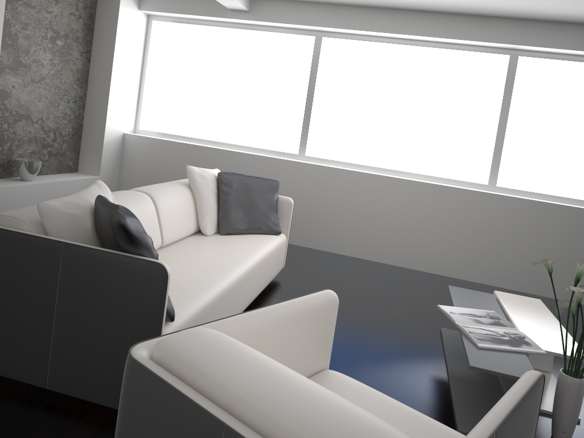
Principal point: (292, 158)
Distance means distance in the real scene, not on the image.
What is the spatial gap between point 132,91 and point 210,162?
128 centimetres

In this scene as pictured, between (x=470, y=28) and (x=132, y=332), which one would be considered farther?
(x=470, y=28)

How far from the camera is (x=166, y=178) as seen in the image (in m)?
5.62

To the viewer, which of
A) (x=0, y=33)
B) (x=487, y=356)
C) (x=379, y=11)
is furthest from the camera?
(x=379, y=11)

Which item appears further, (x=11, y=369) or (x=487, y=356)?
(x=487, y=356)

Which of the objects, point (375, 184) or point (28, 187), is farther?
point (375, 184)

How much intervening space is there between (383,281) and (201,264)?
2.07 meters

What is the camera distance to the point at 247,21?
5408 mm

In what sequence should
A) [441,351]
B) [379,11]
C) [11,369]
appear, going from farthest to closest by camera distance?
[379,11]
[441,351]
[11,369]

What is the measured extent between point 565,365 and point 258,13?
420cm

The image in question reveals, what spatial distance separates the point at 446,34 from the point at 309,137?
5.68ft

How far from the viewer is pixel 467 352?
7.64 ft

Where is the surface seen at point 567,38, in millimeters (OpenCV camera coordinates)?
(2491, -1086, 4537)

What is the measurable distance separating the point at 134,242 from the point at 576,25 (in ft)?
14.3

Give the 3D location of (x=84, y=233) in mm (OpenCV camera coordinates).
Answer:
(-921, 332, 2231)

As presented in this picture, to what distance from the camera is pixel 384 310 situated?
144 inches

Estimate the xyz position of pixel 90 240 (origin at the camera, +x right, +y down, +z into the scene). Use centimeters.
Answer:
(-90, 37, 225)

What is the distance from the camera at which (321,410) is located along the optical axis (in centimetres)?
97

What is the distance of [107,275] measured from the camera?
6.35ft

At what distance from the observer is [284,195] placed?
5.27 metres

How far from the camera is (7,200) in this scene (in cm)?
427

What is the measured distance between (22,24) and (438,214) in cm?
422

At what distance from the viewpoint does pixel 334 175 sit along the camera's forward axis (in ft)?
16.8
